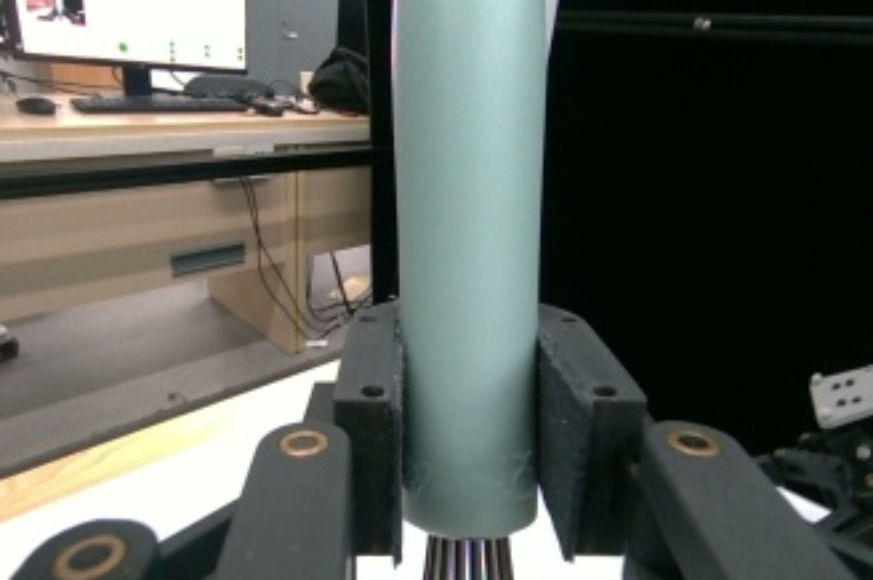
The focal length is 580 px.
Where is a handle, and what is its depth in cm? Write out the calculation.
Position in the image: (469, 267)
Edge pixels: (400, 270), (538, 270)
Span in pixels = 538 - 400 = 138 px
Physical span ≈ 2.3 cm
Distance from the camera = focal length · physical span / span in pixels = 580 · 2.3 / 138 = 9.7 cm
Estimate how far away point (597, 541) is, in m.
0.082
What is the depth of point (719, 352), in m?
1.083
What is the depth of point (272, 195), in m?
1.720
